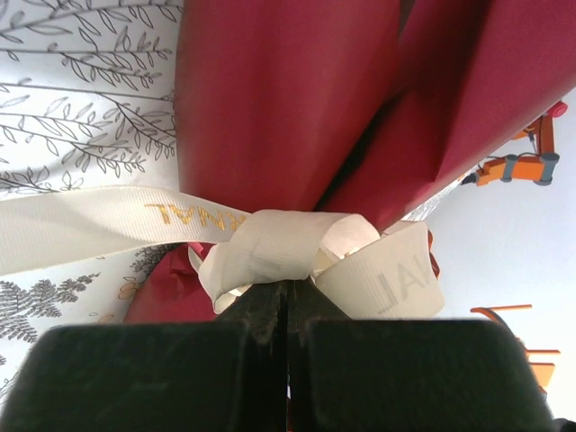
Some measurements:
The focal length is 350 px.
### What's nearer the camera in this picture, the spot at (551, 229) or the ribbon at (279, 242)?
It looks like the ribbon at (279, 242) is nearer.

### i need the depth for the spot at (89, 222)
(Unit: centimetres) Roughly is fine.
That's 13 centimetres.

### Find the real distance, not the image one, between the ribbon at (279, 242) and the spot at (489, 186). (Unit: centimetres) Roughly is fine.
65 centimetres

